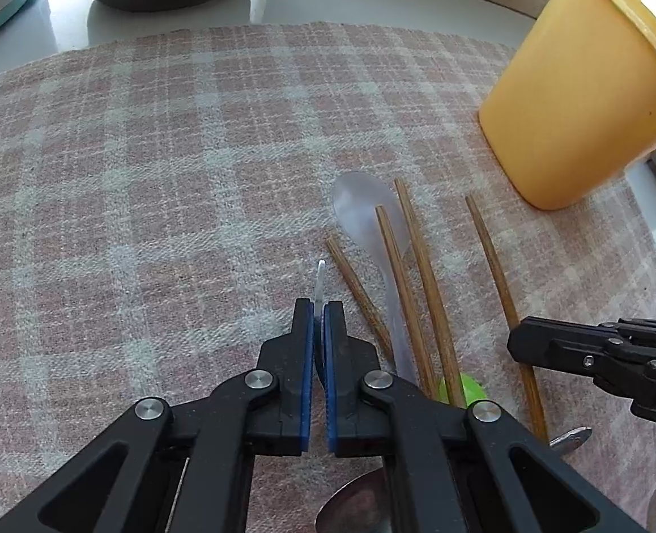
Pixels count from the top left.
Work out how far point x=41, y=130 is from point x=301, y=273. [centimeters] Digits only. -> 15.4
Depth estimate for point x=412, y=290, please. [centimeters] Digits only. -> 15.3
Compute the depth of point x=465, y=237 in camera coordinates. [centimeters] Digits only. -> 17.3
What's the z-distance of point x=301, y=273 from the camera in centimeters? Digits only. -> 14.2
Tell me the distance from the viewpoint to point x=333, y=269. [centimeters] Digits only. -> 14.7
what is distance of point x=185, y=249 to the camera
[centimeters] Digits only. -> 13.1
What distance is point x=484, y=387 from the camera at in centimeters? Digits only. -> 14.7
